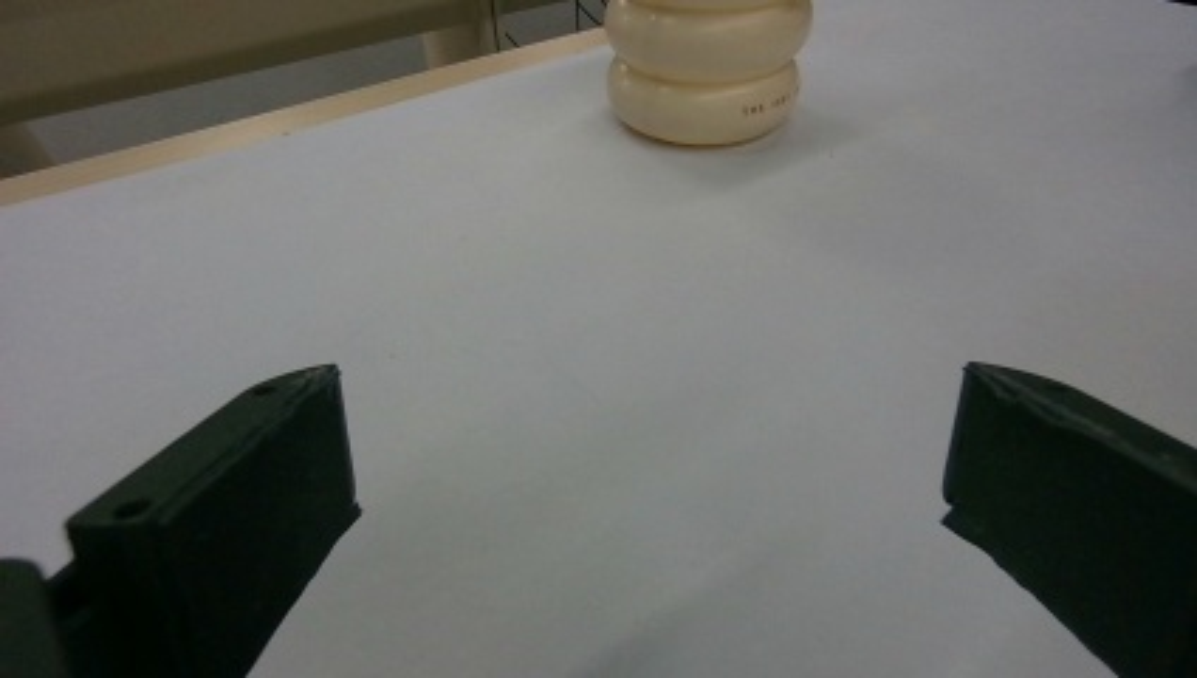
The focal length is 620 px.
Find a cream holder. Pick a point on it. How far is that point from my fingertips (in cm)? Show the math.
Where the fingertips would meet: pixel (650, 379), depth ≈ 11.4 cm
Cream holder: pixel (704, 69), depth ≈ 28.8 cm
Forward = object depth - fingertip depth = 28.8 - 11.4 = 17.4 cm
Right of the fingertips ≈ 4.0 cm
Down from the fingertips ≈ -13.5 cm
Total distance = √(forward² + right² + down²) = √(17.4² + 4.0² + (-13.5)²) = 22.4 cm
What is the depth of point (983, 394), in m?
0.078
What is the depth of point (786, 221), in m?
0.273
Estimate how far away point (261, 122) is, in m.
0.413
